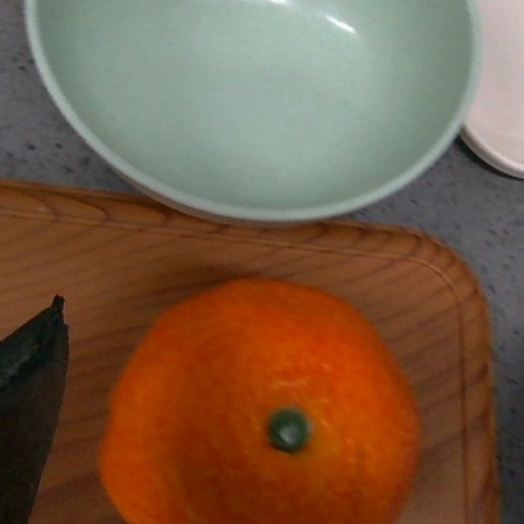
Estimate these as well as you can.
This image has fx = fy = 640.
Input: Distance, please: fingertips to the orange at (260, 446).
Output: approx. 35 mm
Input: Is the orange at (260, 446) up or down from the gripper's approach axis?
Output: down
